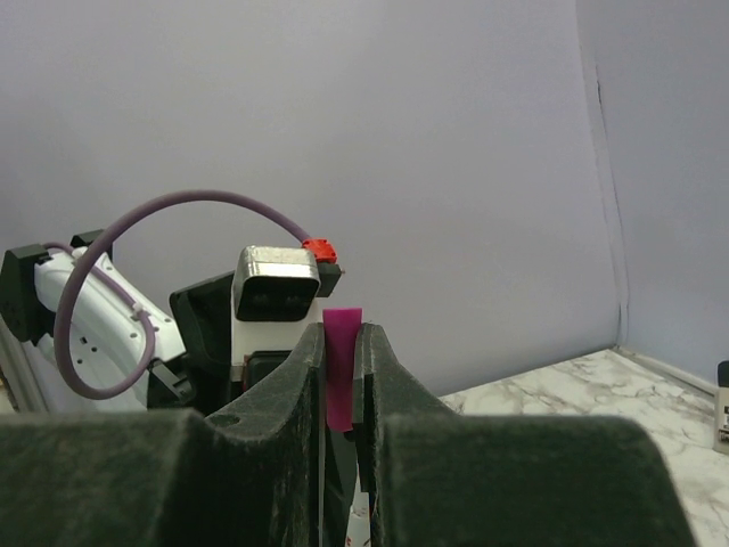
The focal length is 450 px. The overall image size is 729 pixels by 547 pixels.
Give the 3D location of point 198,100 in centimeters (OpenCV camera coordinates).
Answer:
(-25.3, -26.3, 67.1)

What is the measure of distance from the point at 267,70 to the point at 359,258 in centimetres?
32.8

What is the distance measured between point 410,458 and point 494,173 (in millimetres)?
807

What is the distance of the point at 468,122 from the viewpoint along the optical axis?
2.485ft

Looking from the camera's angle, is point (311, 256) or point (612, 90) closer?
point (311, 256)

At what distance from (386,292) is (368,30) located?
42.6cm

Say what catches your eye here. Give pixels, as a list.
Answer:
- tiny purple plastic cap (343, 382)

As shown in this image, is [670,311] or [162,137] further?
[670,311]

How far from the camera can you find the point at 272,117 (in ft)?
2.283

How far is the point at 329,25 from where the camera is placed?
0.685m

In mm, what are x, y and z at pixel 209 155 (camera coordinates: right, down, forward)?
(-243, -185, 690)

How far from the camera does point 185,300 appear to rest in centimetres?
31.2

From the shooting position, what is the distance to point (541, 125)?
78.3 cm

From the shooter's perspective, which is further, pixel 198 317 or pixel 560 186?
pixel 560 186

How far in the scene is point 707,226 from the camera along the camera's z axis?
0.649 meters

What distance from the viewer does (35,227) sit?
66.9cm

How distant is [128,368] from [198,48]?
0.493m

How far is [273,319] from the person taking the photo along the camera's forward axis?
0.260 meters
